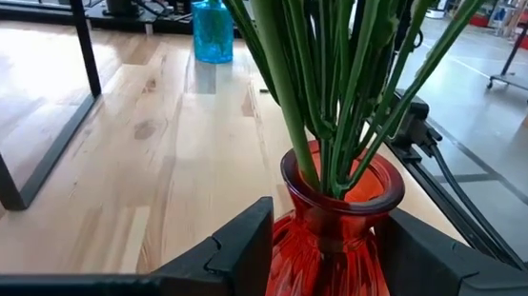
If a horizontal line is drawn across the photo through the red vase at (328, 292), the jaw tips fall above it.
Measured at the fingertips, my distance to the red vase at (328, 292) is 26 millimetres.
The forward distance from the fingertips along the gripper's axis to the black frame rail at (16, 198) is 76 millimetres.
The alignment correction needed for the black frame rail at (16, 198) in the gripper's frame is 189 millimetres to the left and 32 millimetres down.
